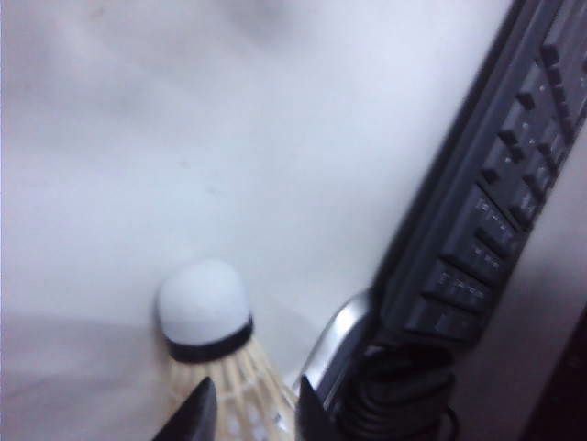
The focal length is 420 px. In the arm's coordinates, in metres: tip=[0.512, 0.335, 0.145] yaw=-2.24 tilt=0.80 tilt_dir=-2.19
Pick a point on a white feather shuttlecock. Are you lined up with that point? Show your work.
White feather shuttlecock: pixel (203, 305)
Going straight down, the gripper lands at: (206, 332)
Error right in the image ≈ 0.004 m
Error up in the image ≈ 0.002 m
Image right, in the arm's axes = (cos(yaw), sin(yaw)) = (cos(-2.24), sin(-2.24)) = (-0.620, -0.784)
Image up, in the arm's axes = (-sin(yaw), cos(yaw)) = (0.784, -0.620)
Move = error right · image right + error up · image up = 0.004 · (-0.620, -0.784) + 0.002 · (0.784, -0.620) = (-0.001, -0.004) m
Target = tip + move = (0.512, 0.335) + (-0.001, -0.004) = (0.511, 0.331) m
Distance to move = √((-0.001)² + (-0.004)²) = 0.004 m
Lined up (within 0.02 m)? 0.004 < 0.02, so yes
